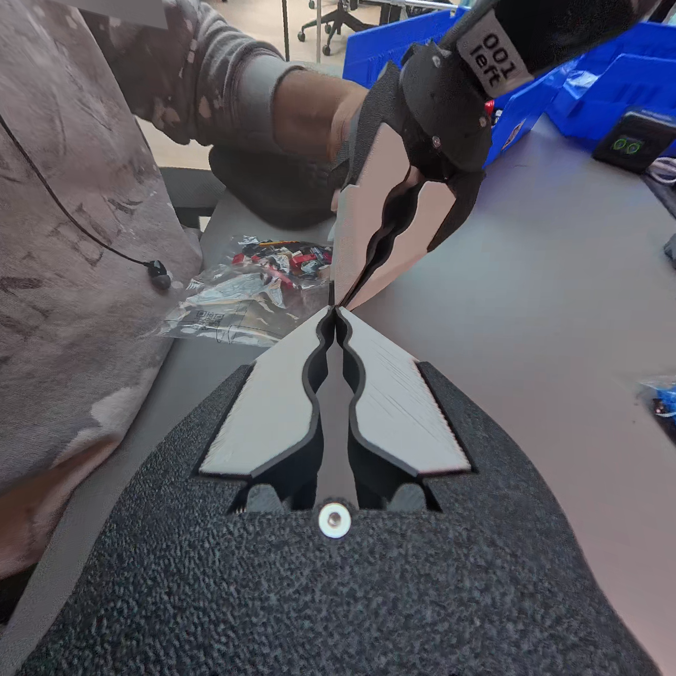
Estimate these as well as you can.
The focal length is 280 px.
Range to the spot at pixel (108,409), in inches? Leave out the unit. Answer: 6.9
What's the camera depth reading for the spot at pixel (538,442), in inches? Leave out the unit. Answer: 8.2
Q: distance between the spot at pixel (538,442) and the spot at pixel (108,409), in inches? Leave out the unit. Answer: 11.6
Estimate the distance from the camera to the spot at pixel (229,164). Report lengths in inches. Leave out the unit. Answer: 13.0
